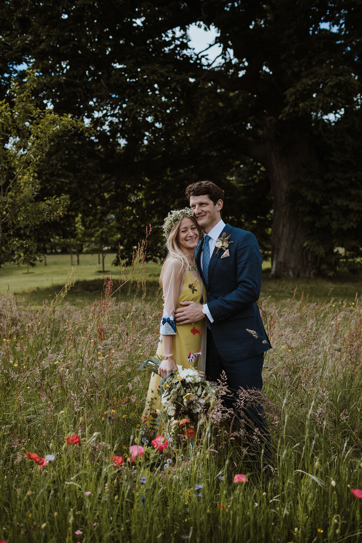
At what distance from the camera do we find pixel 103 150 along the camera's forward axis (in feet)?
48.1

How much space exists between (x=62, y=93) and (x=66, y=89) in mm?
450

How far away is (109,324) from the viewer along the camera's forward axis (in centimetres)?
423

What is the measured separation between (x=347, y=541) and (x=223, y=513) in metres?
0.61

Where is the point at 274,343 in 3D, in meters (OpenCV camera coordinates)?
(1.08, 0.83, 4.16)

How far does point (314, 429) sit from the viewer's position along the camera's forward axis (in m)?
2.33

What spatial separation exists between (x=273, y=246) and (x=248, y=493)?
44.7ft

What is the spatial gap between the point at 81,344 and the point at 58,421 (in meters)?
1.22

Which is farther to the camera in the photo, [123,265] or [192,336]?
[123,265]

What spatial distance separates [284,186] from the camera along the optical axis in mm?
14141

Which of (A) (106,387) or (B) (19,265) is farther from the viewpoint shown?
(B) (19,265)

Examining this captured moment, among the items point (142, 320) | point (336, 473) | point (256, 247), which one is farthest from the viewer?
point (142, 320)

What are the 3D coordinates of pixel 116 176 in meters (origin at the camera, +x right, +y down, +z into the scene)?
(-2.39, -3.50, 13.43)

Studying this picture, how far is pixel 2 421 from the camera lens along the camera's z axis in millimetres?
2650

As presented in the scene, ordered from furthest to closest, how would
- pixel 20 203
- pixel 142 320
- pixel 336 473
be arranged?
1. pixel 20 203
2. pixel 142 320
3. pixel 336 473

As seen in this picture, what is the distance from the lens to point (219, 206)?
2703mm

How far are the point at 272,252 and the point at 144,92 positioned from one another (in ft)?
25.6

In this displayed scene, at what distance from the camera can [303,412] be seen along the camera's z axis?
2.71 m

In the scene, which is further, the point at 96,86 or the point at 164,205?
the point at 164,205

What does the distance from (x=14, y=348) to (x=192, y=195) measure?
283 cm

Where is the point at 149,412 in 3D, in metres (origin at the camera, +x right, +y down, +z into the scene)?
(-0.22, 0.98, 2.53)

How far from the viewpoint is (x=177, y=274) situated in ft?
8.32

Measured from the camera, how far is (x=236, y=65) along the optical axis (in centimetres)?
1374
